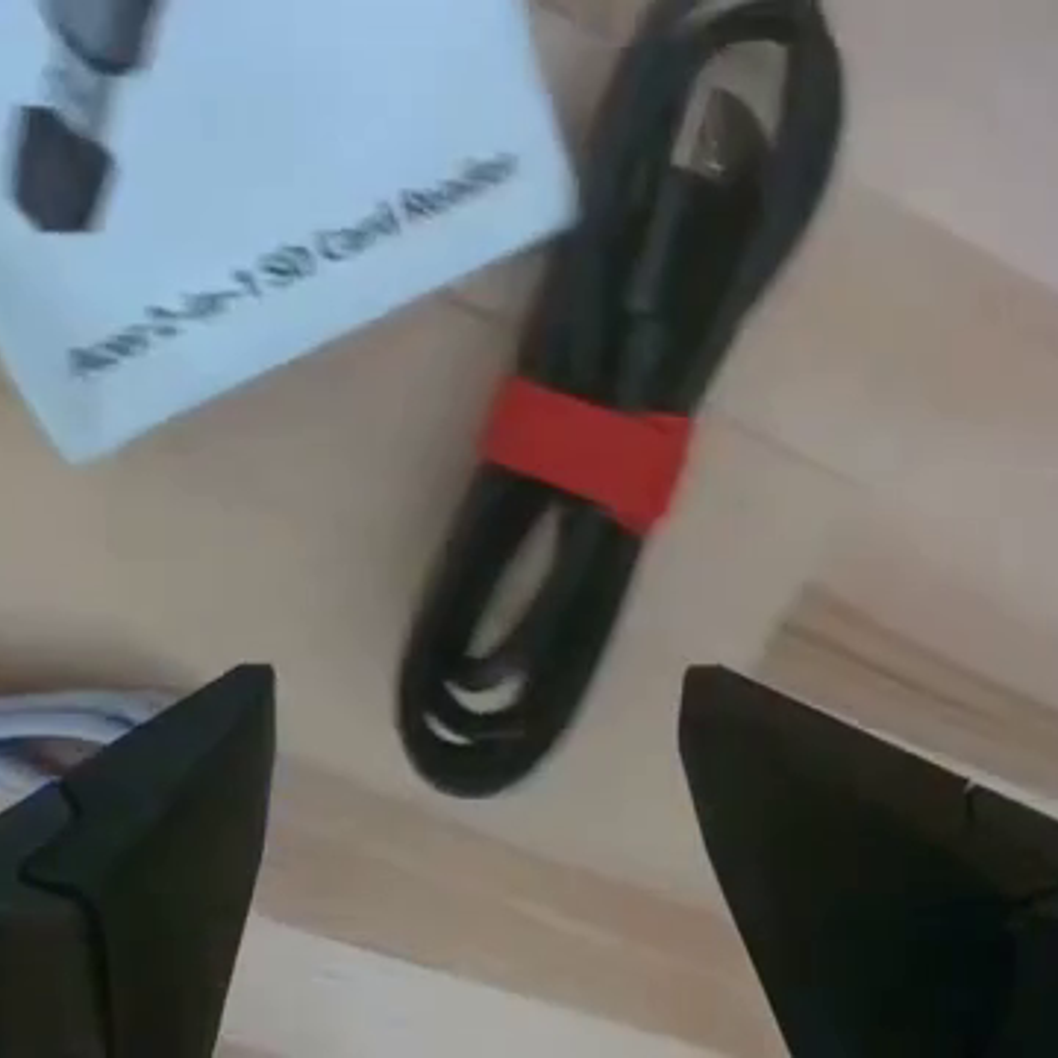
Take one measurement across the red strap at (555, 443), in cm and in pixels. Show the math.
Real size ~ 3.0 cm
Edge pixels: (488, 423), (676, 480)
Apparent size = sqrt((676 - 488)**2 + (480 - 423)**2) = 196 px
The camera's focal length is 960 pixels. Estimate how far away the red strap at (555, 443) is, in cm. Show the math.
Depth = focal length * real size / apparent size = 960 * 3.0 / 196 = 14.7 cm
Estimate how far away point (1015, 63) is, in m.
0.150
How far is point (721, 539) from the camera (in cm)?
17.7
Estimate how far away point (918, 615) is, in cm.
18.6
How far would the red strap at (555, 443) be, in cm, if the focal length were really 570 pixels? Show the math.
Depth = focal length * real size / apparent size = 570 * 3.0 / 196 = 8.7 cm
